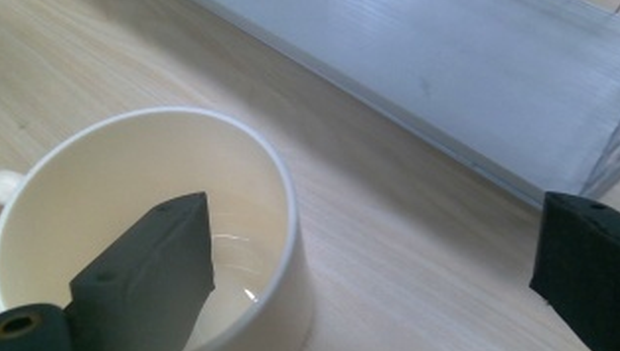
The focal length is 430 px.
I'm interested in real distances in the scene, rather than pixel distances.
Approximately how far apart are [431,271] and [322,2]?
18.4 centimetres

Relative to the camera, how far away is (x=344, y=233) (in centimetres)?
21.2

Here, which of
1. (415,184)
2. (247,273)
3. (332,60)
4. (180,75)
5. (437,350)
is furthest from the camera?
(180,75)

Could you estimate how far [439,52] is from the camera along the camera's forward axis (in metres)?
0.254

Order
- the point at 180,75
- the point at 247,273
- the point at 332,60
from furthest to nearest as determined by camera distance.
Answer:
1. the point at 180,75
2. the point at 332,60
3. the point at 247,273

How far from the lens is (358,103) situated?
255mm

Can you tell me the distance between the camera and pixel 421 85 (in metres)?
0.240

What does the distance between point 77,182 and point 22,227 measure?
0.022 meters

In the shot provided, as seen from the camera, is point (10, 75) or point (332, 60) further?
point (10, 75)

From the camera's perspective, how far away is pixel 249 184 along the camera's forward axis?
0.166 meters

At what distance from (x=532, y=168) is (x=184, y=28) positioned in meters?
0.235

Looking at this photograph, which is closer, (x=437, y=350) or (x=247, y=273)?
(x=437, y=350)

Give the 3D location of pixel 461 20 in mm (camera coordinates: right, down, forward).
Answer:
(96, -98, 268)

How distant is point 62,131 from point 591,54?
1.036ft

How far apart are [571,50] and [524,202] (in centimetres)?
10.8

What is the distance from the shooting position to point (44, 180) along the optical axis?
0.444ft

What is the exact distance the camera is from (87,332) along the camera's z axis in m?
0.065

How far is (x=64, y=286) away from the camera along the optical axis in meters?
0.142

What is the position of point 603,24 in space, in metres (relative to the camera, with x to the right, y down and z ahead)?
(0.187, -0.096, 0.263)

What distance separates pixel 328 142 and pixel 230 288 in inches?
3.75

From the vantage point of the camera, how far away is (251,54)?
0.281 m

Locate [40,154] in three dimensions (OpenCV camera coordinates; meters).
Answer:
(-0.150, -0.011, 0.247)

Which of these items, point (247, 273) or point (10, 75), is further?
point (10, 75)
